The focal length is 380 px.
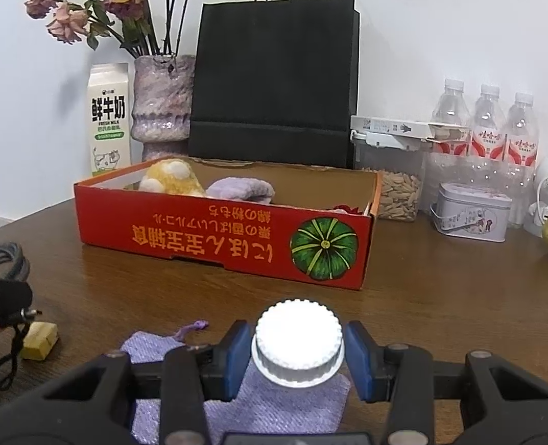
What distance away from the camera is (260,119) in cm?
54.6

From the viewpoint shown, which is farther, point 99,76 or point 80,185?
point 99,76

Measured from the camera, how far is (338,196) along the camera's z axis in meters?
0.527

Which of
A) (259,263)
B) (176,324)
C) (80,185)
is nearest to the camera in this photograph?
(176,324)

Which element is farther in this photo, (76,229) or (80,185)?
(76,229)

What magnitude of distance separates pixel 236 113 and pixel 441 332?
0.427m

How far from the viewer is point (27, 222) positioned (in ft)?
1.568

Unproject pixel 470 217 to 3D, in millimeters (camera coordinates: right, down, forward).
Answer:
(264, -9, 464)

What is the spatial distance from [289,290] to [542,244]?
15.94 inches

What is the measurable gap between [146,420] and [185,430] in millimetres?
133

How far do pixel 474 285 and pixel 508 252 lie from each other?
0.139 m

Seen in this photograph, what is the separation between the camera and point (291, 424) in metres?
0.169

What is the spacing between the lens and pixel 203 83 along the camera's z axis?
56.1 centimetres

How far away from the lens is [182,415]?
0.063 m

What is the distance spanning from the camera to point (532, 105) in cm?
48.0

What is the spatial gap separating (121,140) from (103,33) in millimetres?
191

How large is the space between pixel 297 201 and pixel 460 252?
24.0 cm

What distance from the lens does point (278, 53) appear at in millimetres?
511

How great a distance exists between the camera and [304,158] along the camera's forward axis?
535 mm

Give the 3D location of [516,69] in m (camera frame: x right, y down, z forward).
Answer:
(0.395, -0.262, 0.497)

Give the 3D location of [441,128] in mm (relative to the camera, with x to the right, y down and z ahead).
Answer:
(214, -123, 445)

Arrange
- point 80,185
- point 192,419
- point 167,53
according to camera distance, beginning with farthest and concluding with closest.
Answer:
point 167,53, point 80,185, point 192,419

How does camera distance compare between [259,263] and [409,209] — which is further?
[409,209]
